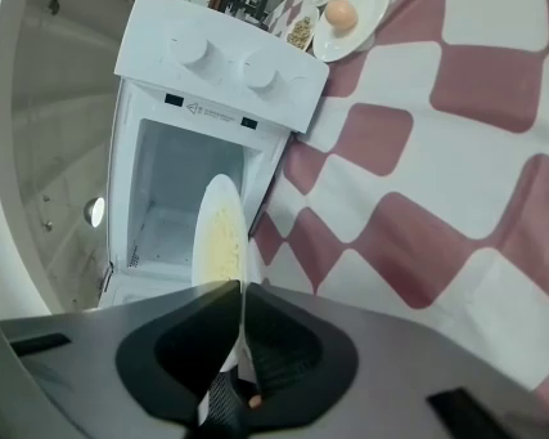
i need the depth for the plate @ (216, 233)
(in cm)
16.2 centimetres or so.
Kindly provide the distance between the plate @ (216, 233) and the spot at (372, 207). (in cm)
My estimate is 13.9 centimetres.
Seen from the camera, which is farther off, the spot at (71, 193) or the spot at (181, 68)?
The spot at (71, 193) is the farther one.
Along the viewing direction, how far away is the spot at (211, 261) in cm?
Maybe 17.3 centimetres.
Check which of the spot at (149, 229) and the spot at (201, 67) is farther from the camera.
That would be the spot at (149, 229).
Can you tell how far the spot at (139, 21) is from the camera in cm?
I'd say 9.7 centimetres.
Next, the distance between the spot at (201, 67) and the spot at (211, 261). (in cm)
That's roughly 19.6 centimetres.
